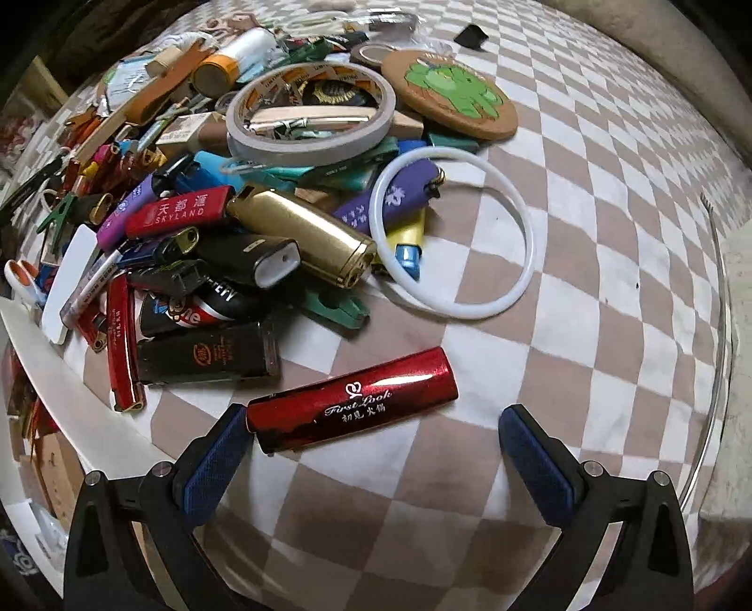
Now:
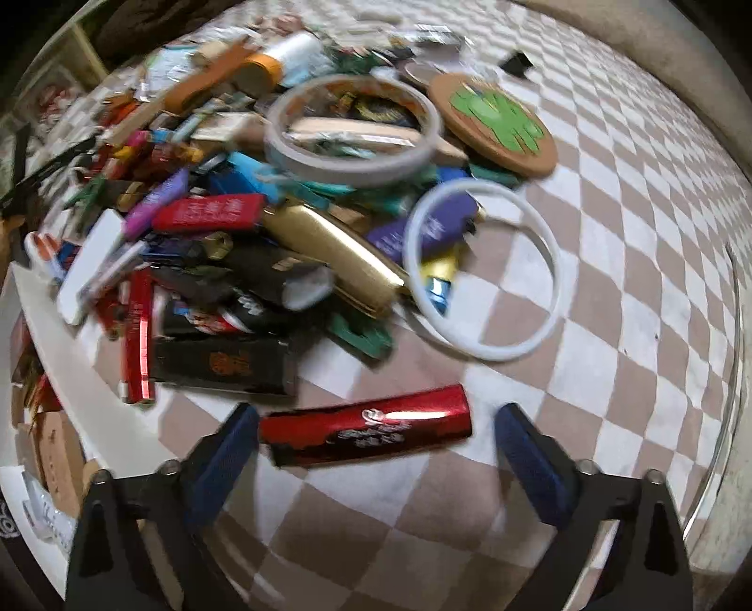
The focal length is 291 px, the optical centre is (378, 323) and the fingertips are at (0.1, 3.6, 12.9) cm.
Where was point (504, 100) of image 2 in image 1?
[460, 71]
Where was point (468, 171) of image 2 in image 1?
[428, 141]
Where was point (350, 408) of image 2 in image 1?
[334, 383]
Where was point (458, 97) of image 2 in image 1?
[412, 72]
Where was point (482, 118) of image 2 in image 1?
[438, 89]
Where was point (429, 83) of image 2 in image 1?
[382, 62]
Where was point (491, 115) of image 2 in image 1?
[447, 86]
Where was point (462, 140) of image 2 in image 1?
[419, 112]
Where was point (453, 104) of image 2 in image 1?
[408, 79]
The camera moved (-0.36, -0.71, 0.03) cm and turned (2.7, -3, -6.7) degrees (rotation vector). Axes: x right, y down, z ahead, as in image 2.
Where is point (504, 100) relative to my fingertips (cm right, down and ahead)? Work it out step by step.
In image 1: (460, 71)
Lens distortion: too large to triangulate
Depth ≈ 15.5 cm
Right of the camera ≈ 9.4 cm
Down from the camera ≈ -16.8 cm
Offset = (right, down, depth) − fingertips = (9.4, -16.8, 15.5) − (0.1, 3.6, 12.9) = (9.3, -20.4, 2.6) cm
Between the fingers? no
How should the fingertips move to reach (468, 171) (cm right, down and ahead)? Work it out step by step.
In image 1: (428, 141)
Lens distortion: too large to triangulate
Depth ≈ 14.0 cm
Right of the camera ≈ 5.0 cm
Down from the camera ≈ -8.4 cm
Offset = (right, down, depth) − fingertips = (5.0, -8.4, 14.0) − (0.1, 3.6, 12.9) = (4.9, -12.0, 1.1) cm
Between the fingers? no
